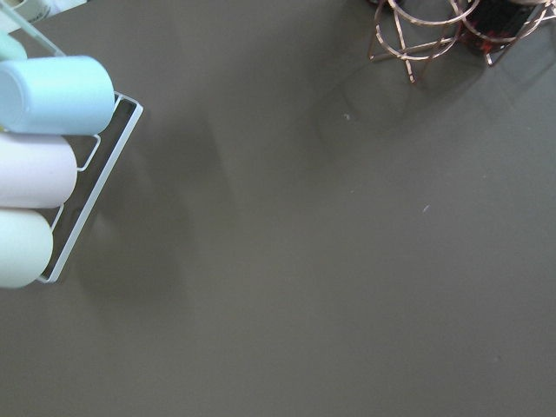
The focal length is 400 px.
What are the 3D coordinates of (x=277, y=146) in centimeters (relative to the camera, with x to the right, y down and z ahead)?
(-0.1, -7.4, 46.6)

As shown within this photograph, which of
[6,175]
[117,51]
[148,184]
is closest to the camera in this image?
[6,175]

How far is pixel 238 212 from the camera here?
18.00 inches

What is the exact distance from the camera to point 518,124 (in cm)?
44.9

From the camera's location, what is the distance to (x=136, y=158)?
0.477 meters

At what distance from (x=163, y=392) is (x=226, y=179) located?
0.241 metres

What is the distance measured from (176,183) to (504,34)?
39.7cm

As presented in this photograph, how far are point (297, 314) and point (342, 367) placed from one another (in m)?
0.071

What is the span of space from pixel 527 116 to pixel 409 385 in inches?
12.62

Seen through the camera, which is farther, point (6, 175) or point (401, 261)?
point (401, 261)

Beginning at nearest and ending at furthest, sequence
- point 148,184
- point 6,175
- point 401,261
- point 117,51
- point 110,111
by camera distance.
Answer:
point 6,175 → point 110,111 → point 401,261 → point 148,184 → point 117,51

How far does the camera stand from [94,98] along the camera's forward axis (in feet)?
1.247

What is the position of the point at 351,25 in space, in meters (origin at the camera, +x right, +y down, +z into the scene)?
(0.087, -0.221, 0.482)

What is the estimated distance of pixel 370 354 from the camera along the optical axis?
1.385 ft

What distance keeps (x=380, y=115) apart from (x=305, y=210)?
140 mm

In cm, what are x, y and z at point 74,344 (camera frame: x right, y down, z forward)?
(-22.6, 14.8, 44.8)

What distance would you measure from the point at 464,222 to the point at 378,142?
12.7 centimetres

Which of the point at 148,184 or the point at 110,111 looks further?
the point at 148,184

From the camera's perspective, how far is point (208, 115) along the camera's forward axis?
0.479 meters

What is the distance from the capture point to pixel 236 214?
45.7 centimetres

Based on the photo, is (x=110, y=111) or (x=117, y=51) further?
(x=117, y=51)

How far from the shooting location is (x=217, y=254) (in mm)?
451

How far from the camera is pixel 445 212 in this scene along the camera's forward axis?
17.31 inches
